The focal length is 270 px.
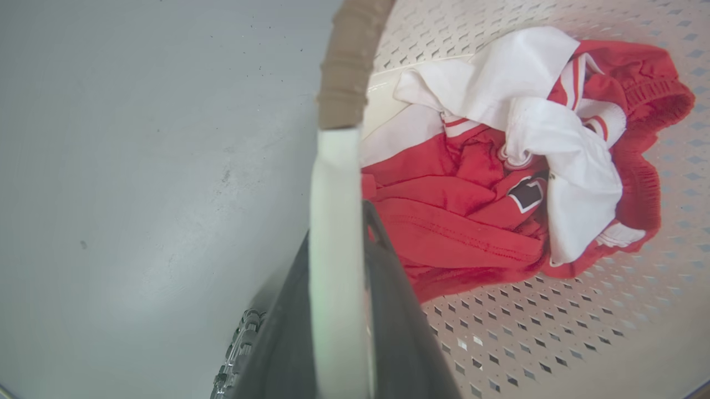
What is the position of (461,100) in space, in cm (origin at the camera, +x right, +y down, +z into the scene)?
(8.9, -7.5, 22.3)

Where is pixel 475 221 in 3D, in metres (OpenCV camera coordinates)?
(0.095, 0.023, 0.211)

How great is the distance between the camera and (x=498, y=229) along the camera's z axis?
0.210 m

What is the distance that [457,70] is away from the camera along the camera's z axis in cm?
22.3

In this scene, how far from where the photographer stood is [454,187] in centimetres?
21.7

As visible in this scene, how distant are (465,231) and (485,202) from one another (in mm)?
33

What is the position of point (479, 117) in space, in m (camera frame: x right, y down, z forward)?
(0.100, -0.059, 0.215)

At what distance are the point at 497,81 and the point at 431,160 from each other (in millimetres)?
78

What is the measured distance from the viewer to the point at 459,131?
0.227m

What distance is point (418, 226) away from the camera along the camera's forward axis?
0.209m

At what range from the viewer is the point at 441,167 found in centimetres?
23.3

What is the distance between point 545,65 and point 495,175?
0.292 feet

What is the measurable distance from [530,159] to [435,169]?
0.236 feet

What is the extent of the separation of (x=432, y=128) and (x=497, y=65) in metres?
0.067

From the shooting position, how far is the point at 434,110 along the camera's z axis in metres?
0.236

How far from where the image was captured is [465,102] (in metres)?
0.221

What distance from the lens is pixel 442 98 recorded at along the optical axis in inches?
8.78

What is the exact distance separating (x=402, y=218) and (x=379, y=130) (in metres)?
0.084
